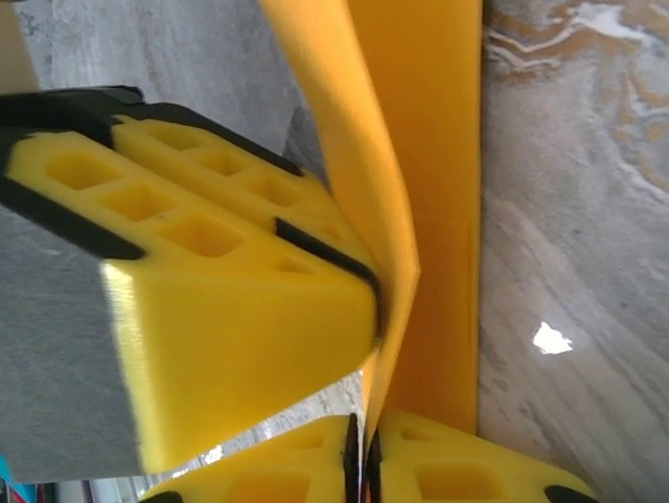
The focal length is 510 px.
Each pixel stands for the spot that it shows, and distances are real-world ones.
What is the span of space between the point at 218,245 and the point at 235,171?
0.088 ft

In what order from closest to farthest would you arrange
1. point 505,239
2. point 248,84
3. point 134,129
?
point 505,239 → point 134,129 → point 248,84

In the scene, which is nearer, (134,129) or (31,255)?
(31,255)

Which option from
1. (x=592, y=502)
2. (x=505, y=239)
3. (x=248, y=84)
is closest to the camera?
(x=592, y=502)

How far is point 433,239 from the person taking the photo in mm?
87

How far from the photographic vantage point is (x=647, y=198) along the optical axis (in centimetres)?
6.0

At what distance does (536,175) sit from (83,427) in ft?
0.256

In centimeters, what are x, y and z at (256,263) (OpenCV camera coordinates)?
(-1.2, 0.2, 7.6)

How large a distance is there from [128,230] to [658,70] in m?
0.071

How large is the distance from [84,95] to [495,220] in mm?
88

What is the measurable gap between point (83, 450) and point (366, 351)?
0.047 meters

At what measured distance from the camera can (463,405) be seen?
0.086 meters

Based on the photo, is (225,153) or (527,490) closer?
(527,490)

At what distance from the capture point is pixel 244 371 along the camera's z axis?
2.98 inches

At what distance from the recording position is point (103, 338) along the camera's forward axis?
0.229 ft

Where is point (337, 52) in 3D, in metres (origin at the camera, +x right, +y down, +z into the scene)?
(0.001, -0.034, 0.084)

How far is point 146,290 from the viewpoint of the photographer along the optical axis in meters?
0.066

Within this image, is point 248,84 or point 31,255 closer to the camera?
point 31,255

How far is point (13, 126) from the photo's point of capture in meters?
0.100

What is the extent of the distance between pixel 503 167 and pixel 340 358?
0.131ft

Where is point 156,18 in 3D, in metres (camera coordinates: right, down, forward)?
(-0.076, -0.100, 0.218)

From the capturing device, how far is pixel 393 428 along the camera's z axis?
8.2cm

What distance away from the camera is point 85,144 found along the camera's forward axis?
8.8 cm
